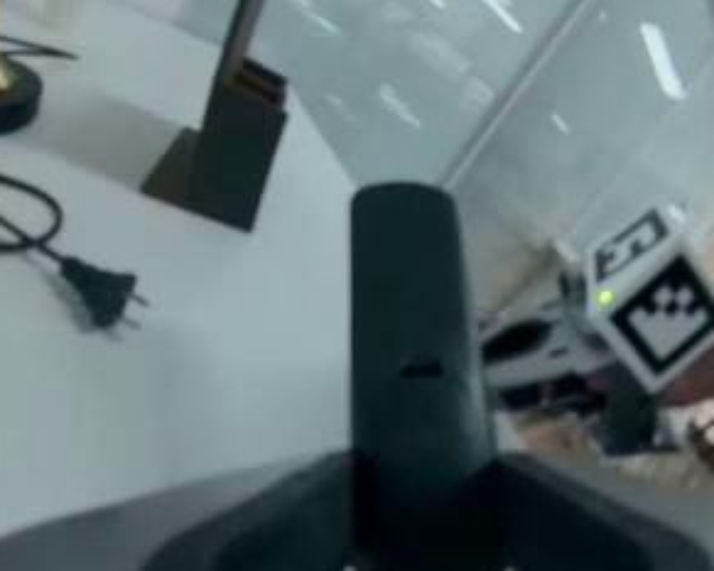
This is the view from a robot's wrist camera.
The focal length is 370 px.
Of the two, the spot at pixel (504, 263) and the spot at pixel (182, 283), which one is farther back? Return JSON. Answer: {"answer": "spot at pixel (504, 263)"}
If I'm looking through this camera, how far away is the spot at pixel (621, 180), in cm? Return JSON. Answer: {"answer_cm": 178}
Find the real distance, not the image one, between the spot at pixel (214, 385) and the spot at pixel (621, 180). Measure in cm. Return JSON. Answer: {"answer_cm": 238}
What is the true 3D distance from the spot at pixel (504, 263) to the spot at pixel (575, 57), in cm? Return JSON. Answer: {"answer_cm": 117}
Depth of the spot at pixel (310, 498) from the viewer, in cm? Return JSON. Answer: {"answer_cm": 7}
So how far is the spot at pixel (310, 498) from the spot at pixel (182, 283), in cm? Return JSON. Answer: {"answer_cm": 18}
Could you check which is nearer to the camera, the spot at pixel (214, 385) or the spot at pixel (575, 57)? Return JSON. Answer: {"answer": "spot at pixel (214, 385)"}
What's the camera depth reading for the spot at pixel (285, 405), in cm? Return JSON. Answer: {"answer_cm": 20}
